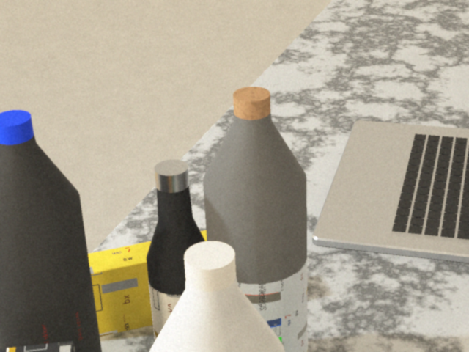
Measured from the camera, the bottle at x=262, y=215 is 0.76 m away.
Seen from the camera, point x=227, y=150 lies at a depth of 0.76 m.
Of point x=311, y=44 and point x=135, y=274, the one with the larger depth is point x=311, y=44.
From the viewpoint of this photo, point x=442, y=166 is 1.25 m away.
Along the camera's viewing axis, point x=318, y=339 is 0.97 m out.
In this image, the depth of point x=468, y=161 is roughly 1.26 m.
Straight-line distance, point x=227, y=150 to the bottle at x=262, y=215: 0.06 m.
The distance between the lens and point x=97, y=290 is 0.96 m.
